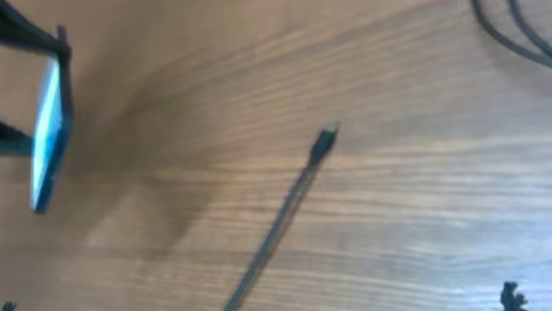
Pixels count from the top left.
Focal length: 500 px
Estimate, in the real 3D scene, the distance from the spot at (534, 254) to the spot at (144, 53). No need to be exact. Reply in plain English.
The estimated distance from the spot at (144, 53) to the spot at (534, 254) is 40 centimetres.
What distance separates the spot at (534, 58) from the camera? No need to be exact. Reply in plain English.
From where the picture was taken, the spot at (534, 58) is about 32 centimetres away.
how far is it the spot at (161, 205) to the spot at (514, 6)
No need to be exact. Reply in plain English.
distance from the spot at (161, 205) to the spot at (514, 6) is roughly 31 centimetres
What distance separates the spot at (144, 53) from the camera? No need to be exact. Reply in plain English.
The z-distance from the camera to the spot at (144, 53) is 52 centimetres.
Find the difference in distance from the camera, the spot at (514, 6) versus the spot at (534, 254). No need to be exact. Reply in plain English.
How much farther the spot at (514, 6) is than the spot at (534, 254) from the camera: 5 centimetres.
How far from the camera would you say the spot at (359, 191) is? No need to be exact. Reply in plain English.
The distance from the camera to the spot at (359, 191) is 35 centimetres.
